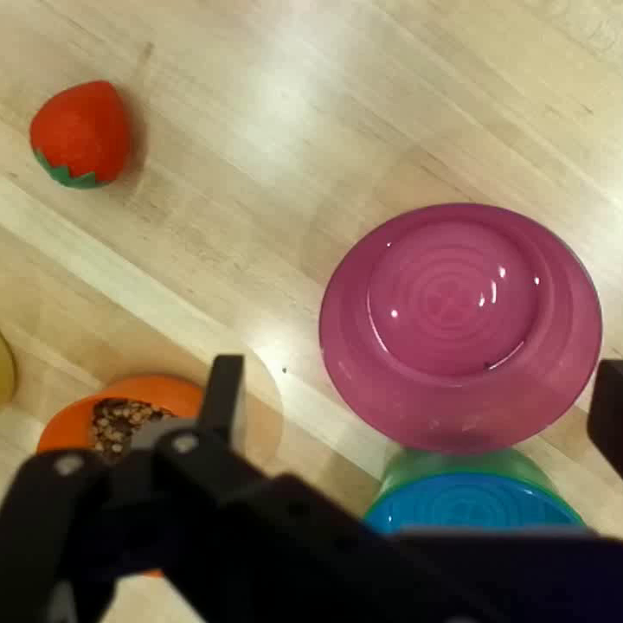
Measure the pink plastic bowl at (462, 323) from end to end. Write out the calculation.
Real size ~ 12.6 cm
Opposite edges: (319, 328), (601, 328)
Size in the image = 601 - 319 = 282 px
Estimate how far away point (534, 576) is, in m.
0.086
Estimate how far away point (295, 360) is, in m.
0.350
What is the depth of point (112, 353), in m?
0.371
